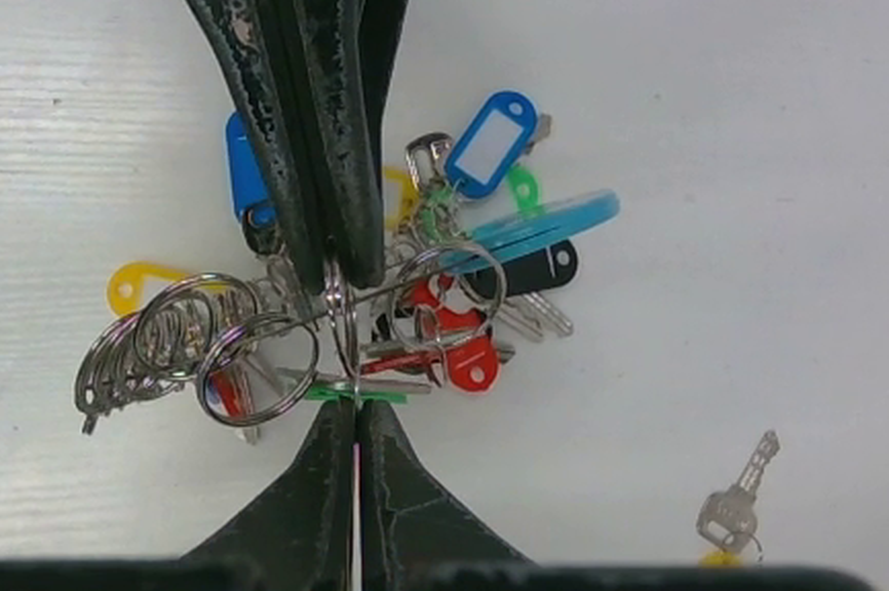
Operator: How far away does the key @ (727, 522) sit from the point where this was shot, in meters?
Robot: 0.327 meters
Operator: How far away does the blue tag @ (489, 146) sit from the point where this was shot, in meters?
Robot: 0.306 meters
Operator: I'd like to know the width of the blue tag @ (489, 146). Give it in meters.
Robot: 0.021 meters
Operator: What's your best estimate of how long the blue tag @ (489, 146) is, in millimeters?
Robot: 46 millimeters
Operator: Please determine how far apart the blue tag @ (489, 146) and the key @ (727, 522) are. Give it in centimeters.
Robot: 18.2 centimeters
